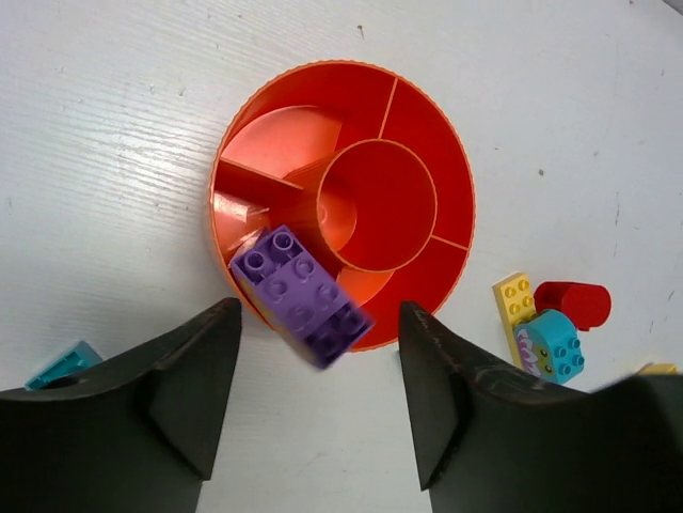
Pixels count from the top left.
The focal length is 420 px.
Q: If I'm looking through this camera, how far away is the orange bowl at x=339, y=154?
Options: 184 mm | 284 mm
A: 184 mm
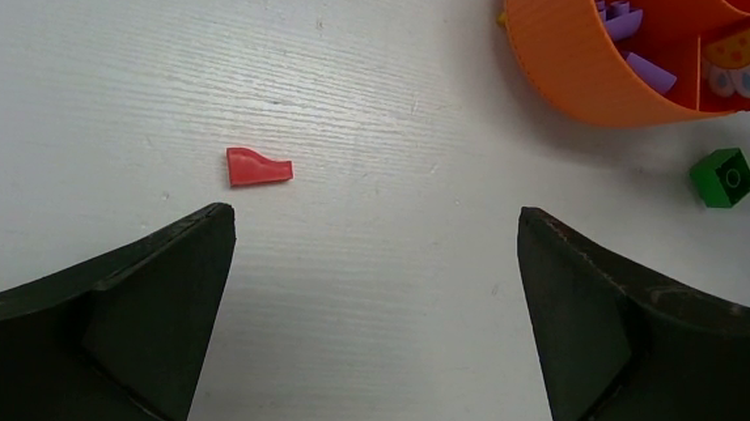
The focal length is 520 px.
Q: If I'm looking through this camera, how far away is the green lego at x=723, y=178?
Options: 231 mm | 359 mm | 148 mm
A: 359 mm
